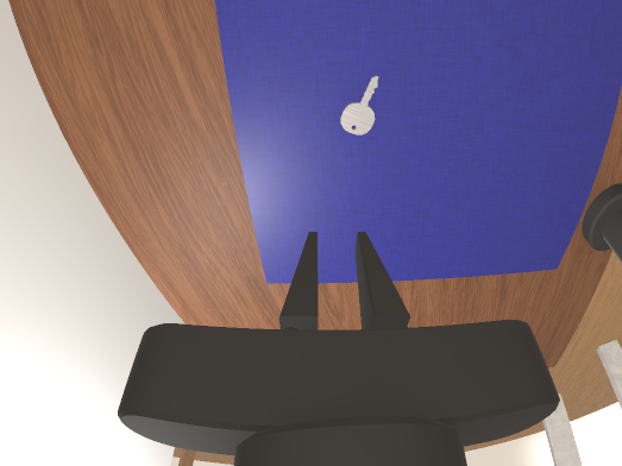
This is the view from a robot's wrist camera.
The point at (x=583, y=342) closer than the point at (x=413, y=123)?
Answer: No.
is the key at (x=359, y=112) behind the point at (x=39, y=266) depth-wise
Answer: No.
Let me know how far beyond the point at (x=578, y=42) the point at (x=502, y=176) sits along the viewing direction.
Answer: 3.6 inches.
